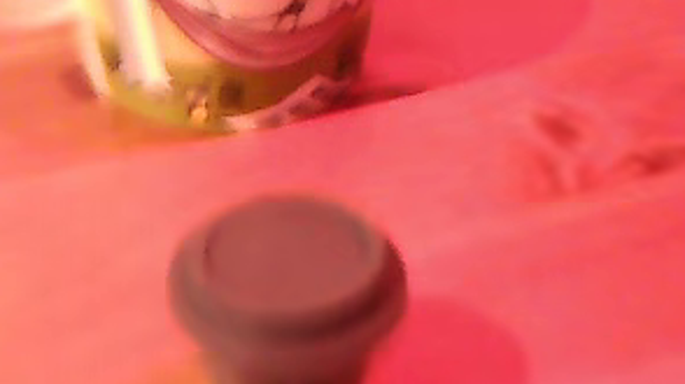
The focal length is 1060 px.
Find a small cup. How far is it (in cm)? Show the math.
Pixel: (292, 285)
Opposite edges: (208, 363), (404, 276)
Size in pixels = √((404 - 208)² + (363 - 276)²) = 214 px
True size ≈ 3.1 cm
Depth = focal length · true size / size in pixels = 1060 · 3.1 / 214 = 15.4 cm
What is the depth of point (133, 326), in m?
0.201
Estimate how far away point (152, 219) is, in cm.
22.1
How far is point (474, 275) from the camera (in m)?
0.213
